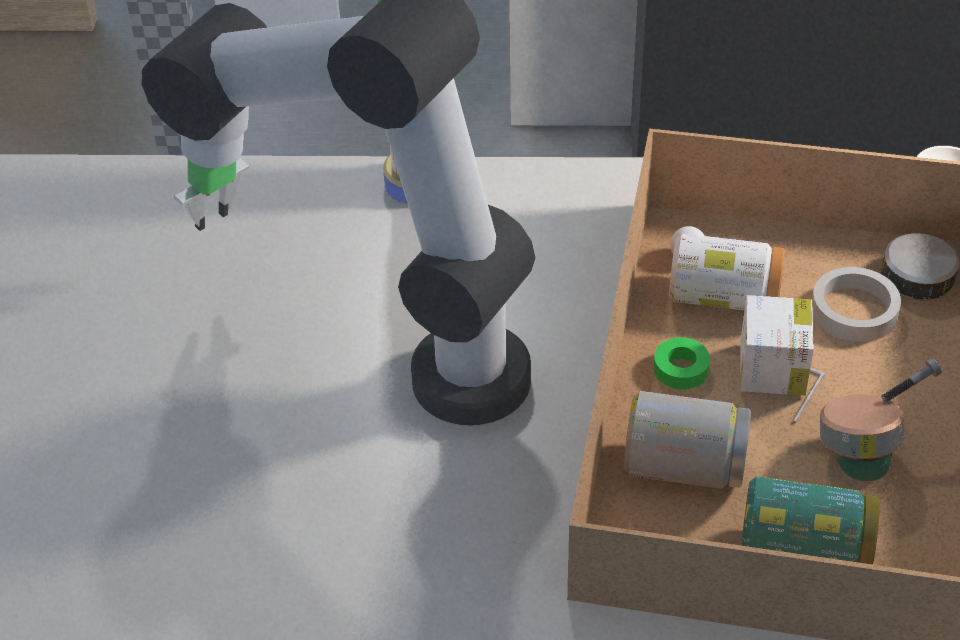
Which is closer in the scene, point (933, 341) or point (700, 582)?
point (700, 582)

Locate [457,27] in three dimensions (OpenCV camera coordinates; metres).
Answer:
(-0.021, -0.273, 1.524)

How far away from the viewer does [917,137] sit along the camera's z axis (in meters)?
3.26

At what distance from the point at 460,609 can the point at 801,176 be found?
69.2 centimetres

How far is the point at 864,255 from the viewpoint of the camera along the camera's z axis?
6.395ft

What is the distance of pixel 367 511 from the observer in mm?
1698

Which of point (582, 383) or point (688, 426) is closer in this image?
point (688, 426)

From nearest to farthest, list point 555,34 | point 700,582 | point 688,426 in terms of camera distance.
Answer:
point 700,582
point 688,426
point 555,34

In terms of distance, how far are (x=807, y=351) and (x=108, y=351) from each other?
30.90 inches

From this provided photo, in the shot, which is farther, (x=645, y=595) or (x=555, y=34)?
(x=555, y=34)

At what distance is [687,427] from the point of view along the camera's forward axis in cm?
165.3

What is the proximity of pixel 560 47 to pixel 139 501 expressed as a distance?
1967mm

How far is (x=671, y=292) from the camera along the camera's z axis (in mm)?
1864

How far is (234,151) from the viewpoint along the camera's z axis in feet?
5.82

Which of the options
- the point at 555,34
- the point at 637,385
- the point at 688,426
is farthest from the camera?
the point at 555,34

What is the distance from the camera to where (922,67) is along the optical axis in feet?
10.31

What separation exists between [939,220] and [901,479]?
0.39 m

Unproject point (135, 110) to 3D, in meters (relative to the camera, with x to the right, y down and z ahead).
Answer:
(-0.775, -0.471, 3.673)

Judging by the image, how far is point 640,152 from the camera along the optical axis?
10.877 ft

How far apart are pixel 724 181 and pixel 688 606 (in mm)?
596

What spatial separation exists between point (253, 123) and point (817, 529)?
2.31 m

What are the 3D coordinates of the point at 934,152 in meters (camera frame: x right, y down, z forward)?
(0.572, -0.211, 2.055)

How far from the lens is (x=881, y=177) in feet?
6.29
